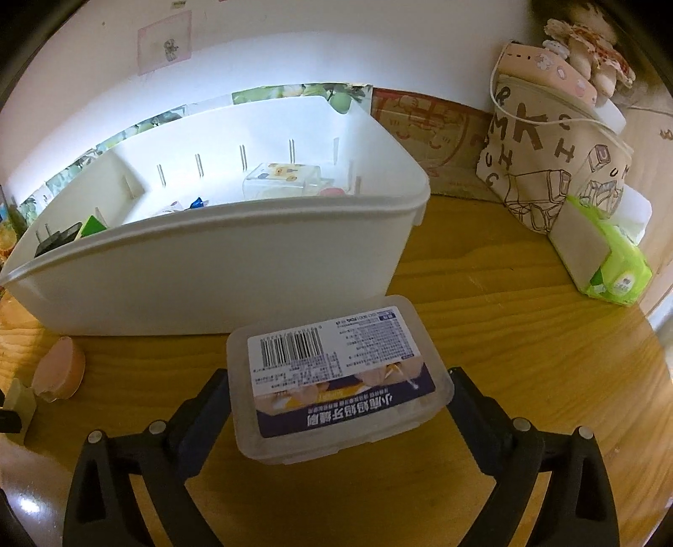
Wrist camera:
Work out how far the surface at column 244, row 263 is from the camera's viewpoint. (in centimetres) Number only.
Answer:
9.4
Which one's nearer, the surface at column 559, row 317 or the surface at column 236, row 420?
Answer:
surface at column 236, row 420
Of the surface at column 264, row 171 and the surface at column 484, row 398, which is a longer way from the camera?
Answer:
surface at column 264, row 171
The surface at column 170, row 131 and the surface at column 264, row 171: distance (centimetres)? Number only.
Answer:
15.7
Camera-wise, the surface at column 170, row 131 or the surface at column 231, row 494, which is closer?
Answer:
surface at column 231, row 494
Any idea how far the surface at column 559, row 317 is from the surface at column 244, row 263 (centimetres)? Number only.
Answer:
23.0
